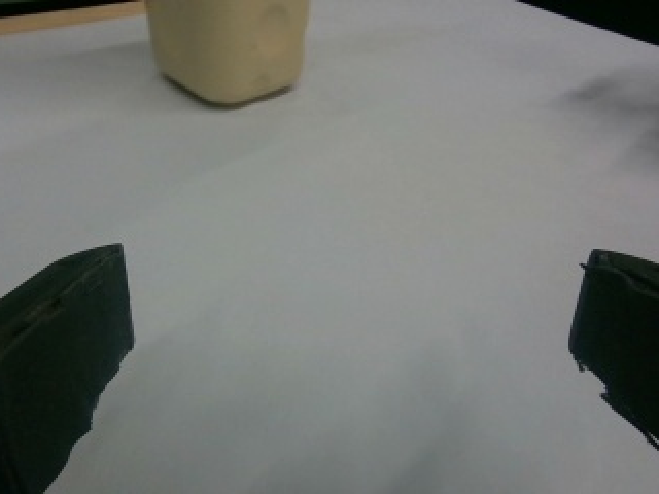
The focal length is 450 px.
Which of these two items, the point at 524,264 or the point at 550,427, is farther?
the point at 524,264

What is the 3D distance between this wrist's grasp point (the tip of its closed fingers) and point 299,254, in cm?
8.8

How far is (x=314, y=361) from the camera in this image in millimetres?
162

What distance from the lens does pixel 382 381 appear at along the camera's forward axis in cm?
16.0

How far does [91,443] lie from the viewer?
12.9 centimetres

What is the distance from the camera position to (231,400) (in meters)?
0.15

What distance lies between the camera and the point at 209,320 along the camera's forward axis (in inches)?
6.58

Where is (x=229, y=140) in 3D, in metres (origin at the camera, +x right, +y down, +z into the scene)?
(-0.059, -0.062, 0.260)

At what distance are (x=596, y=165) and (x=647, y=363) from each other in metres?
0.27

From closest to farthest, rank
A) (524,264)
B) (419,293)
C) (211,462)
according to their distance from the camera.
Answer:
(211,462) → (419,293) → (524,264)

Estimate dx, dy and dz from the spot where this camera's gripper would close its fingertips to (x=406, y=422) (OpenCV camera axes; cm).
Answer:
(2.1, 5.1, 3.6)

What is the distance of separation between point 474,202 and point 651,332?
182 millimetres

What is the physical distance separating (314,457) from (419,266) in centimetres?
9.9

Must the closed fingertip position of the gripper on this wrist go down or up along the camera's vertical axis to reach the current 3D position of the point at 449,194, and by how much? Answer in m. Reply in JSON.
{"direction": "up", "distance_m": 0.037}

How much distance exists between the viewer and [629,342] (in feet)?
0.25

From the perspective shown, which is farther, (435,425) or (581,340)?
(435,425)

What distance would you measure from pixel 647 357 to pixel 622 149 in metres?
0.31

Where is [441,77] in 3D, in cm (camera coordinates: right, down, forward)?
(9.3, -14.1, 37.5)

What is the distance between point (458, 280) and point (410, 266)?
0.02 meters

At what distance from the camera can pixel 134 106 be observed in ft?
0.90

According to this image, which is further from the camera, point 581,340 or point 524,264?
point 524,264

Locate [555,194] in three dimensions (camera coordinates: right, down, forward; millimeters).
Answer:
(132, -31, 267)

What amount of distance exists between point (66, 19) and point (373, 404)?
0.43 metres

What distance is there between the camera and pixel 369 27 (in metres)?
0.44

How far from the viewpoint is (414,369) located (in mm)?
166

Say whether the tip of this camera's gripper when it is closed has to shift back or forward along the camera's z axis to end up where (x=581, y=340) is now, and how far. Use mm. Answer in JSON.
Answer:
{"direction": "back", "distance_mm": 28}

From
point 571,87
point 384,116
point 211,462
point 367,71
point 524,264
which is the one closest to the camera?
point 211,462
